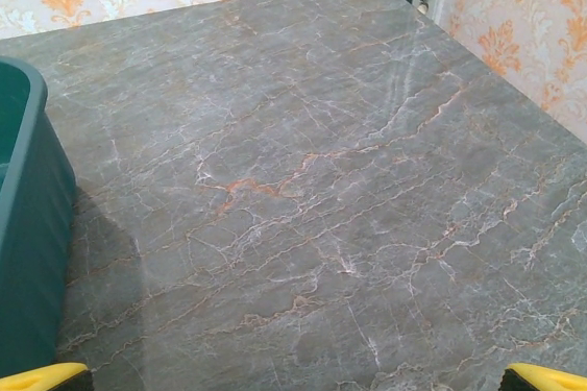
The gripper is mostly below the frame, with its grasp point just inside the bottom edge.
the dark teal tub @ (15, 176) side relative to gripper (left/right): left
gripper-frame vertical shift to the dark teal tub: up: 0.027 m
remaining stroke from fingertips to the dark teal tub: 0.069 m
